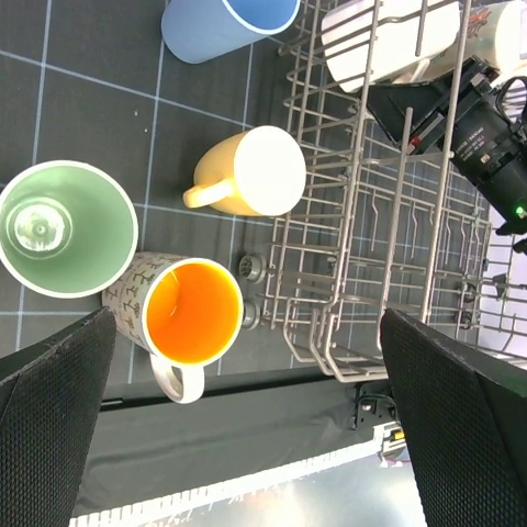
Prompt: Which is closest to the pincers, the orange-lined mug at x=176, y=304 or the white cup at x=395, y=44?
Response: The orange-lined mug

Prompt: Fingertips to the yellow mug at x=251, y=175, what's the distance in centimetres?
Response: 24.8 cm

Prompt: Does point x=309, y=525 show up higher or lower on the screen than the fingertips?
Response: Lower

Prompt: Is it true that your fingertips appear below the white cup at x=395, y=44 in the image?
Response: Yes

